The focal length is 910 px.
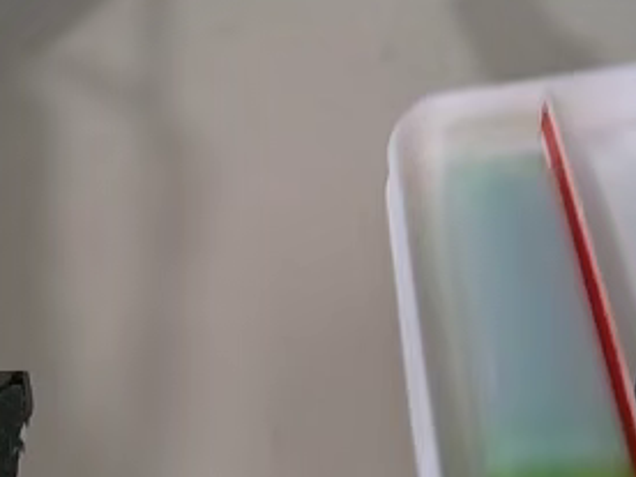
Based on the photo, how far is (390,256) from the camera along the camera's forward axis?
0.212 m

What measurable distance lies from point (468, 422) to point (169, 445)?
0.063 metres

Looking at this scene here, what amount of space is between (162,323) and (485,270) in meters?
0.074

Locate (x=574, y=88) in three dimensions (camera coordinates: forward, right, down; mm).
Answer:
(223, 61, -35)

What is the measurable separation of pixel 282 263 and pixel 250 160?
36 millimetres

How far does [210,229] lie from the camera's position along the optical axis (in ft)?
0.741

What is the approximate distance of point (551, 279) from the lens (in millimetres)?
197

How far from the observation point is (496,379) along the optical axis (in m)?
0.186

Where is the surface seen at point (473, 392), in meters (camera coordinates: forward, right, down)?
(0.186, 0.032, 0.032)

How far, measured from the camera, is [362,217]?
221 mm

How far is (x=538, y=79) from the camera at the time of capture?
0.242 meters

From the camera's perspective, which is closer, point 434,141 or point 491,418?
point 491,418

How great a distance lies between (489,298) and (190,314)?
2.68 inches

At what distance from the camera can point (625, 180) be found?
0.212 m

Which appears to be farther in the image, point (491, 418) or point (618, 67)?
point (618, 67)

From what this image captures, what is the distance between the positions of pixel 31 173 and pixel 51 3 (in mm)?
73

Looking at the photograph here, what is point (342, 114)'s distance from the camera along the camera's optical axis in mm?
243

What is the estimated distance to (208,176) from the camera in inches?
9.34

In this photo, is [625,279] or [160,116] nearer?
[625,279]

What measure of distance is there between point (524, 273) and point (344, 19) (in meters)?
0.104

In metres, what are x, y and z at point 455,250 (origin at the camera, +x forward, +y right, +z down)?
(0.208, 0.031, 0.003)
